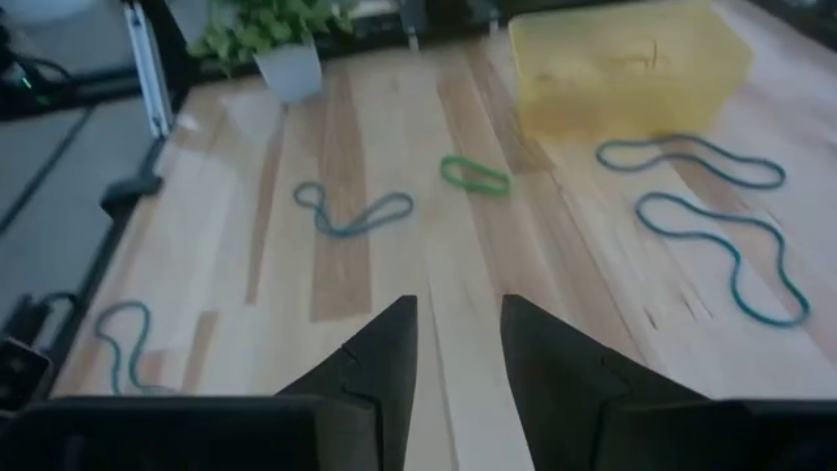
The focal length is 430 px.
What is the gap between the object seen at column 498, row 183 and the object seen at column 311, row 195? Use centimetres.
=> 3.9
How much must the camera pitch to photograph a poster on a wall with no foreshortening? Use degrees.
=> 49
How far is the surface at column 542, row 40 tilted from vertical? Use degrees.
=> 7
